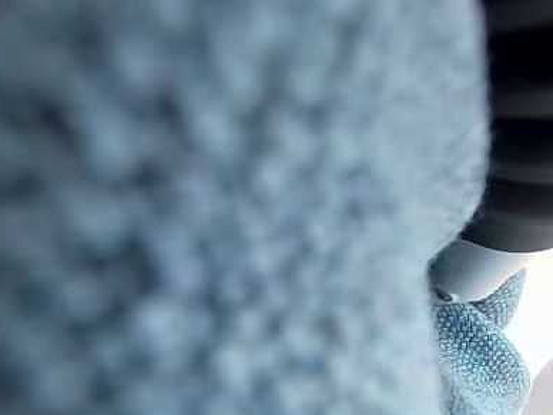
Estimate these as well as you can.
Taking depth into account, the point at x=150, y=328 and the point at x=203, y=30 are 22 mm apart.
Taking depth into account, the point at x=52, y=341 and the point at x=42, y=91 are 17 mm apart.
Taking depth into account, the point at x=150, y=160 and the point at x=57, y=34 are 10 mm apart.
